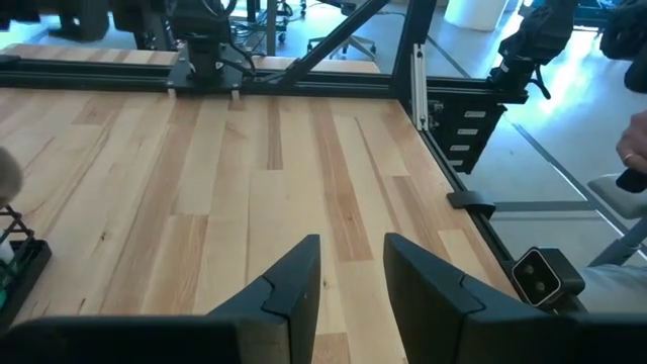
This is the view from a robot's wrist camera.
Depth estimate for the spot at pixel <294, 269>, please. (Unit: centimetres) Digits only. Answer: 7.8
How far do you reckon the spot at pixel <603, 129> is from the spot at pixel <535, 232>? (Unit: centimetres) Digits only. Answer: 156.5
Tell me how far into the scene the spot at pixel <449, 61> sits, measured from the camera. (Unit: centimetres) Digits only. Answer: 316.0
